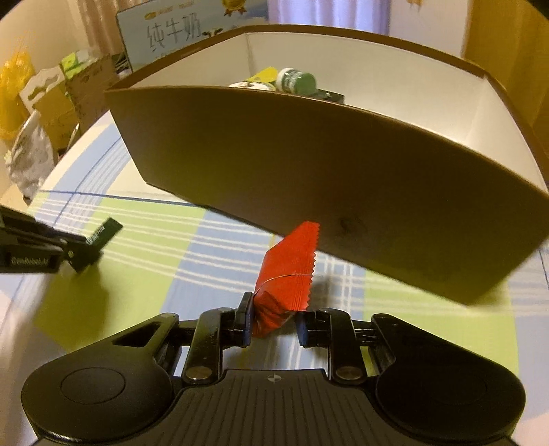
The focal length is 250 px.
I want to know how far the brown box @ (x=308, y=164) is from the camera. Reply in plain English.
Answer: Seen from the camera, the brown box @ (x=308, y=164) lies at a depth of 13.6 centimeters.
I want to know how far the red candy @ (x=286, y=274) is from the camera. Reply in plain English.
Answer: Seen from the camera, the red candy @ (x=286, y=274) lies at a depth of 10.8 centimeters.
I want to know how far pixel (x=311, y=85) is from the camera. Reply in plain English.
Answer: Seen from the camera, pixel (x=311, y=85) lies at a depth of 24.3 centimeters.
